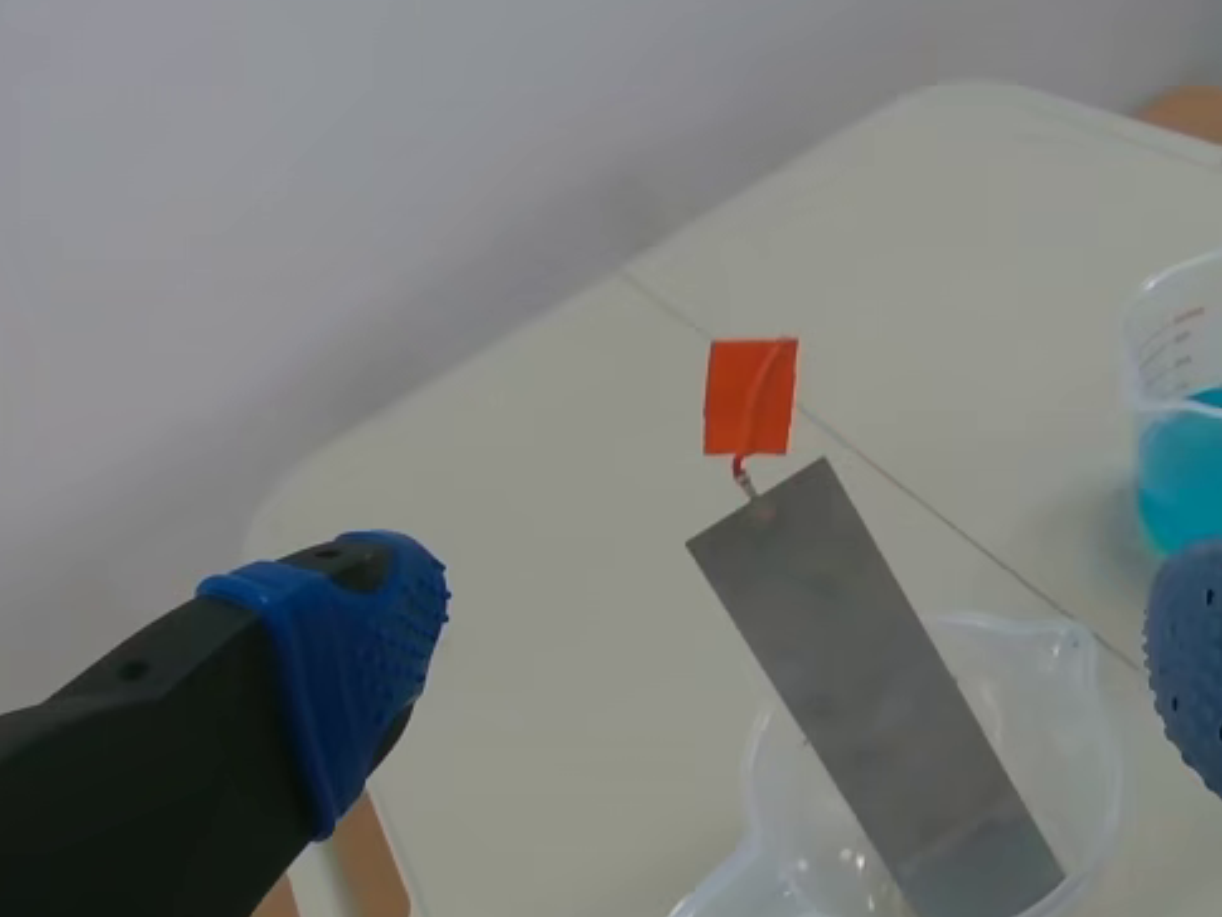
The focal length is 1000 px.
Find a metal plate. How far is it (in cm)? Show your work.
Position in the image: (792, 565)
Opposite edges: (815, 749), (946, 669)
Apparent size = sqrt((946 - 815)^2 + (749 - 669)^2) = 153 px
Real size: about 4.3 cm
Depth = focal length * real size / apparent size = 1000 * 4.3 / 153 = 28.1 cm
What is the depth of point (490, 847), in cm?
36.5
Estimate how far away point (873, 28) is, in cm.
77.0
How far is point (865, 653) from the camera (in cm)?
27.1
